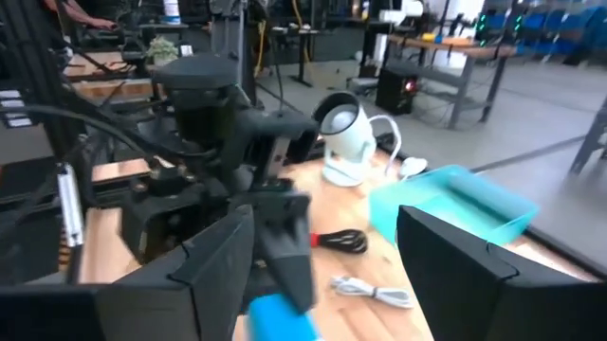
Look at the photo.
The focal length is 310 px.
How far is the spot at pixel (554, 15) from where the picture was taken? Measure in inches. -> Estimated at 189.0 in.
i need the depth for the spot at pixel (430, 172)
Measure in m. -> The camera is 0.658 m from the spot at pixel (430, 172).
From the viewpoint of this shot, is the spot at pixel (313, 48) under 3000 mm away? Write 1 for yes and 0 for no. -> 0
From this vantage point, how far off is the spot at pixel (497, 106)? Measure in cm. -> 405.4 cm.
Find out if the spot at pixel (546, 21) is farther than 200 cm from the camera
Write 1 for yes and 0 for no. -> 1
